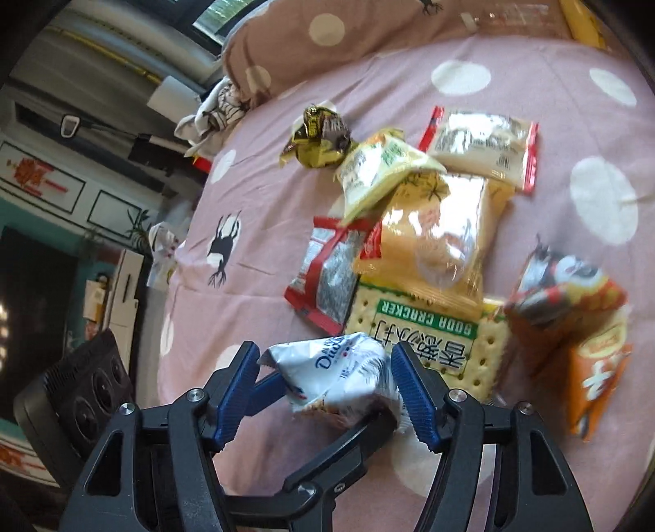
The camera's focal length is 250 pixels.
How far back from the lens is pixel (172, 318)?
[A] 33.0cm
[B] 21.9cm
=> [A] 33.0cm
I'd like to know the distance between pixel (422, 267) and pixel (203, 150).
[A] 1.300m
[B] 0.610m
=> [B] 0.610m
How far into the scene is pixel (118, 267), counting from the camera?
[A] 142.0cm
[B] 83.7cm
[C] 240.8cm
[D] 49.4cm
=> [A] 142.0cm
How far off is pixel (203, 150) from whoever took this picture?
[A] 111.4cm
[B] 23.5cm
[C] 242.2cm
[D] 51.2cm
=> [D] 51.2cm
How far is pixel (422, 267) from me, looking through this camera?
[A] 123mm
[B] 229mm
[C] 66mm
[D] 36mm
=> [A] 123mm
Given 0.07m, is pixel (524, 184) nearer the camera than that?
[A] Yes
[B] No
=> [B] No
